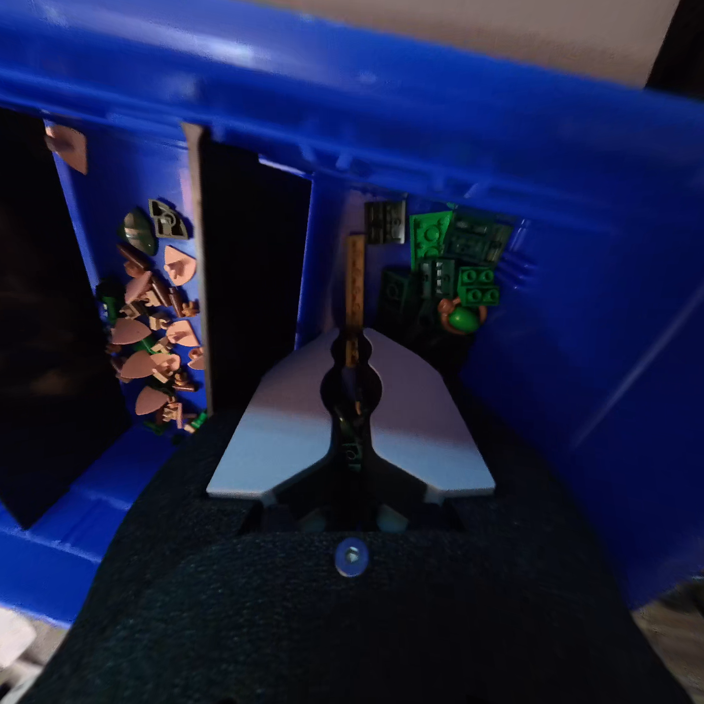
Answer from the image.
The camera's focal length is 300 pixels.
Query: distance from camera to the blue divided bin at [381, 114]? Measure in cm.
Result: ~3.6 centimeters
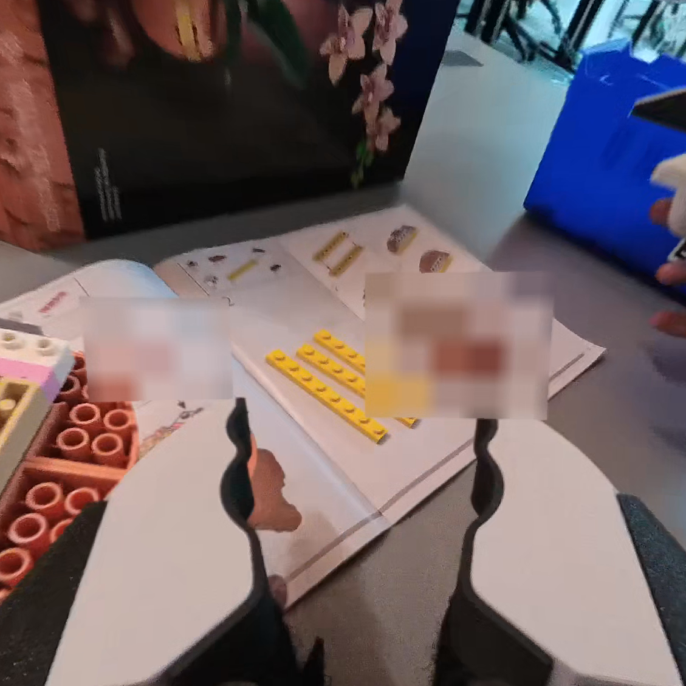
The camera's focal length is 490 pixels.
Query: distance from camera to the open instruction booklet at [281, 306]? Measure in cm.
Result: ~26.4 centimeters
